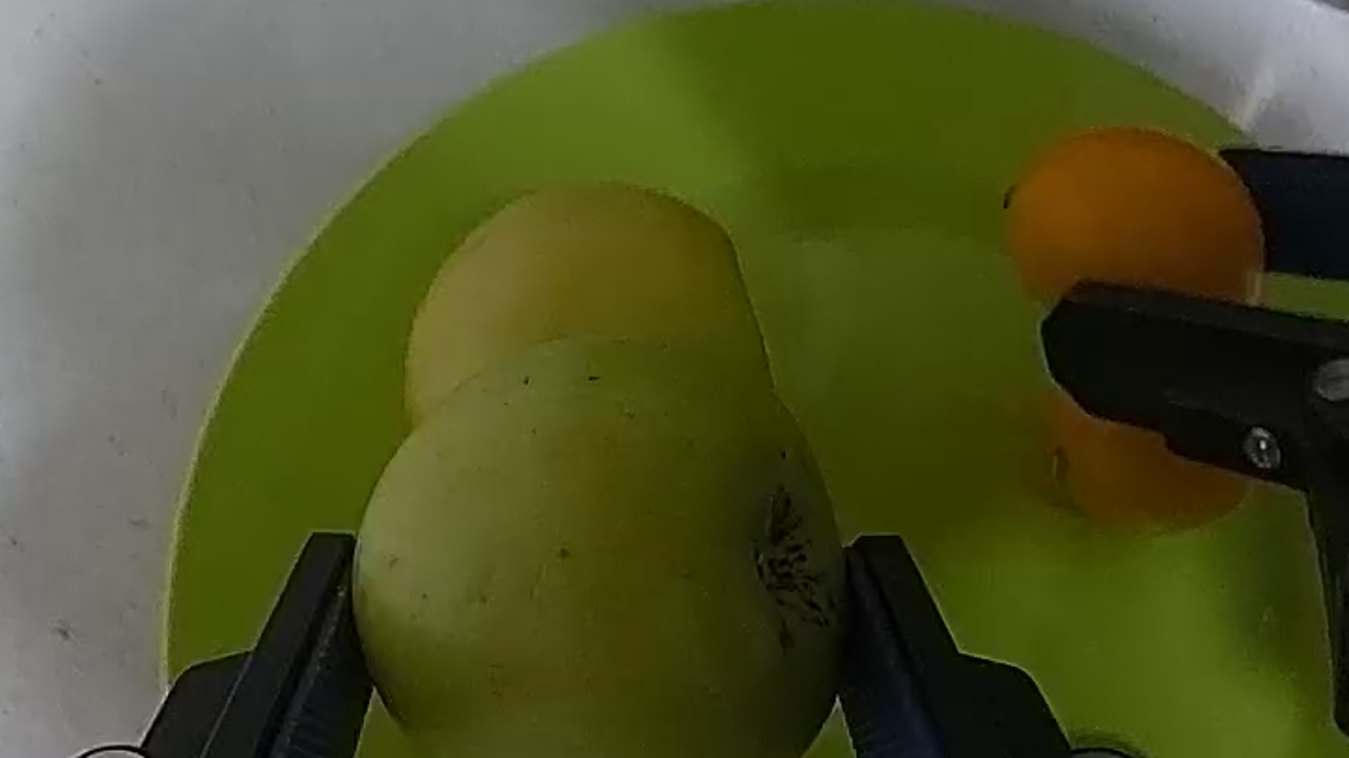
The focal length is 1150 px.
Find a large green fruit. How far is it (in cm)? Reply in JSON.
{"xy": [599, 564], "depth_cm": 9.0}
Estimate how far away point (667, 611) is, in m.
0.090
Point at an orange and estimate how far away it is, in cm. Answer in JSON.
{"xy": [1150, 210], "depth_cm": 13.8}
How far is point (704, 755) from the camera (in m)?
0.090
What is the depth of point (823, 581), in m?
0.102
